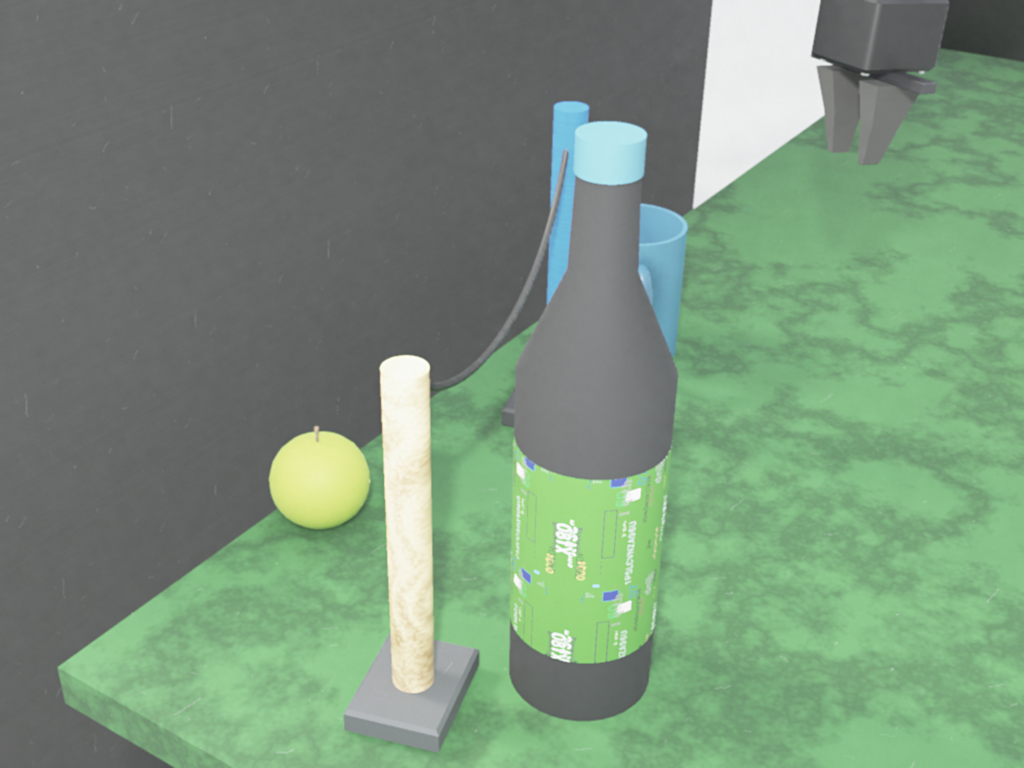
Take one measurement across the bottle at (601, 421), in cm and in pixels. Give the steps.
True size ~ 7.3 cm
Opposite edges: (514, 419), (673, 423)
Size in the image = sqrt((673 - 514)**2 + (423 - 419)**2) = 159 px
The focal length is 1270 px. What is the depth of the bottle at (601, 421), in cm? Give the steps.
Distance from the camera = focal length * true size / size in the image = 1270 * 7.3 / 159 = 58.3 cm
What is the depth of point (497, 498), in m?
0.82
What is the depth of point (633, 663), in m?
0.65
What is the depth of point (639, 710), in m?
0.66
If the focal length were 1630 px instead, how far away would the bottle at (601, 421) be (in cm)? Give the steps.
Distance from the camera = focal length * true size / size in the image = 1630 * 7.3 / 159 = 74.8 cm
